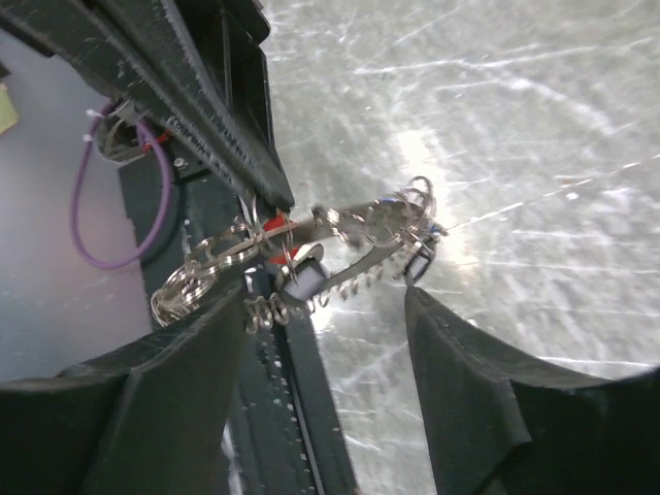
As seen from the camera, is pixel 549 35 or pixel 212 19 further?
pixel 549 35

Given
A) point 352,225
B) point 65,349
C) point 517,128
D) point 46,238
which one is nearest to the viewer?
point 352,225

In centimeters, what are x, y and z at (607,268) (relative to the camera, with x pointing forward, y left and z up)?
(33.1, -22.3, -1.9)

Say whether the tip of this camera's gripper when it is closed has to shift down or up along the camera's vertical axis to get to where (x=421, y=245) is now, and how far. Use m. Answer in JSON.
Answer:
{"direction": "up", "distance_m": 0.018}

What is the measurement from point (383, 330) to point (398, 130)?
195 millimetres

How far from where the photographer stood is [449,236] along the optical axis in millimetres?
365

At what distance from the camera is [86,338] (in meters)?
0.410

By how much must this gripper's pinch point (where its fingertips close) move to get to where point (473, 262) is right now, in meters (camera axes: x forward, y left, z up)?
(0.205, -0.124, 0.003)

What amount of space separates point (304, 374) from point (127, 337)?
186 millimetres

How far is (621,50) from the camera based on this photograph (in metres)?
0.376

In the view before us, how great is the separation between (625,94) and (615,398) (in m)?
0.428

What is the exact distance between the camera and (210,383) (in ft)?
0.360

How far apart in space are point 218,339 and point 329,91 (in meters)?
0.368

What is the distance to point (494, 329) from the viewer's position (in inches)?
13.29

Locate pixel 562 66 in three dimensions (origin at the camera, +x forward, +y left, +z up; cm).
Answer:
(38.4, -21.5, 17.1)

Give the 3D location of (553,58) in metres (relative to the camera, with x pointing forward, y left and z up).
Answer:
(0.387, -0.208, 0.181)

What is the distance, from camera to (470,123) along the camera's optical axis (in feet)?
1.273

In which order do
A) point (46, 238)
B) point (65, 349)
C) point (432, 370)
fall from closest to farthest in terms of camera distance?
point (432, 370)
point (65, 349)
point (46, 238)

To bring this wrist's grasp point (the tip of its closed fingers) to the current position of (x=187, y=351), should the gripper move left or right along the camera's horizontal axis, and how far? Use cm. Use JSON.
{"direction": "left", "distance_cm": 3.0}

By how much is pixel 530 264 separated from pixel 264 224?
0.278 meters

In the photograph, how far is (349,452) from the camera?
336 millimetres

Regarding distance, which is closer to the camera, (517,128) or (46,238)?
(517,128)

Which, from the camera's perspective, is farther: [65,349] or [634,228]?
[65,349]

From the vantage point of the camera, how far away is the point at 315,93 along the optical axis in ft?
1.419

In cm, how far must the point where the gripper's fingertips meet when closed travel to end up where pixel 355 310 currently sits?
22.1

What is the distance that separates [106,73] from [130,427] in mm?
106

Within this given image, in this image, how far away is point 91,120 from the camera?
1.579 ft
